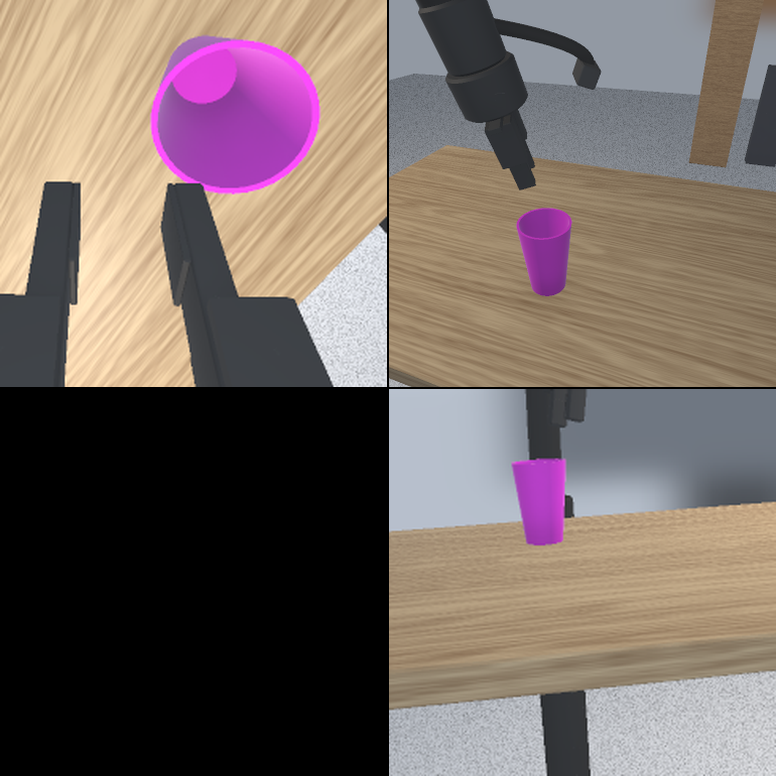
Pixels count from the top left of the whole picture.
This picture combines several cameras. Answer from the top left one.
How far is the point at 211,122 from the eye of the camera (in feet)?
0.81

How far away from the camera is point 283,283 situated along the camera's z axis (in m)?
0.36

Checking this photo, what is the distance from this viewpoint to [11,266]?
33.4cm

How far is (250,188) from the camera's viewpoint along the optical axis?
0.19 m

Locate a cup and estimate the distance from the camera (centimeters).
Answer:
(232,114), 24.6 centimeters
